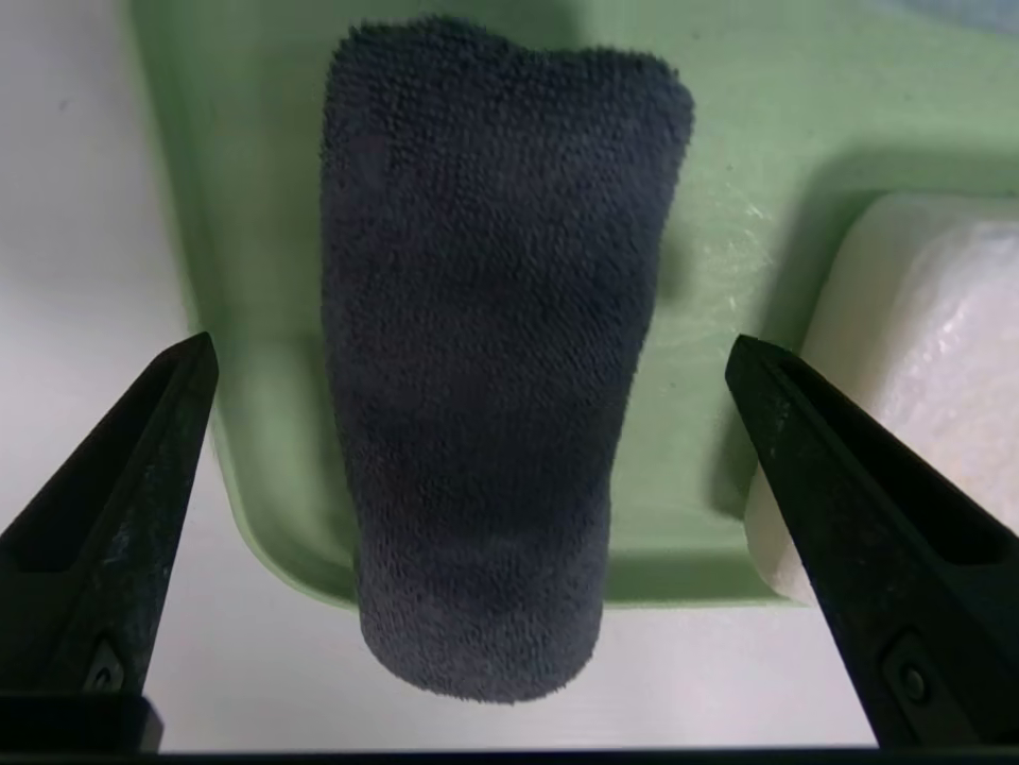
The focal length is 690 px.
far object the dark grey towel vs the white soap bar: the white soap bar
the dark grey towel located at 505,147 → the white soap bar located at 953,330 length: 8.6 cm
the dark grey towel width (real): 4.9 cm
